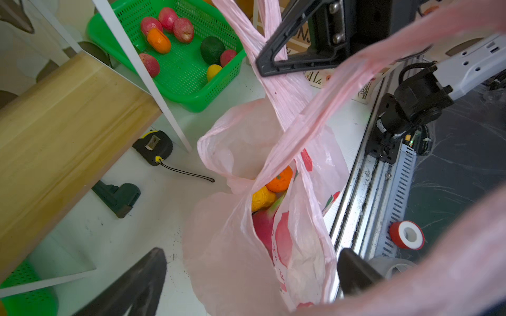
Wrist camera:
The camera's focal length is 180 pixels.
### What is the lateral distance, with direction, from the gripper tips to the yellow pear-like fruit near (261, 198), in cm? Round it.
right by 2

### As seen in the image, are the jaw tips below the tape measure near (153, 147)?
yes

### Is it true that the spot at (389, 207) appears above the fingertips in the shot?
yes

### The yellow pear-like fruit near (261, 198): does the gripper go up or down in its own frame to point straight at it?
down

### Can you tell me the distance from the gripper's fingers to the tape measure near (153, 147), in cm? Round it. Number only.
38

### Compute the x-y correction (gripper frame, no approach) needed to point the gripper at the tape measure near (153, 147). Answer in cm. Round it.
left by 22, down by 7

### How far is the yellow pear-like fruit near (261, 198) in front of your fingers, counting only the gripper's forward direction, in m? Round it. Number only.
0.21

